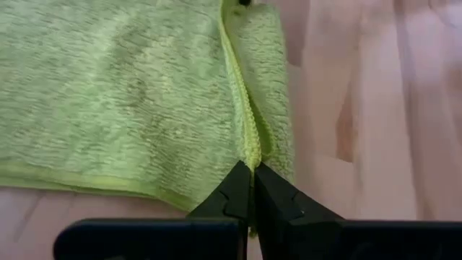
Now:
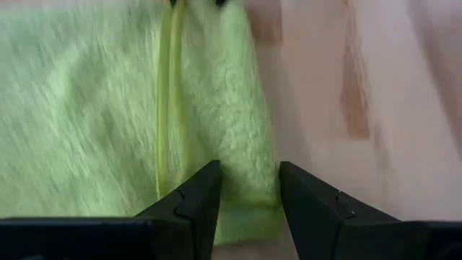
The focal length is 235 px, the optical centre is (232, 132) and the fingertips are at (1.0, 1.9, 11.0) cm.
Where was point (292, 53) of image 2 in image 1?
[308, 75]
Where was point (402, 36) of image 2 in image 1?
[393, 84]
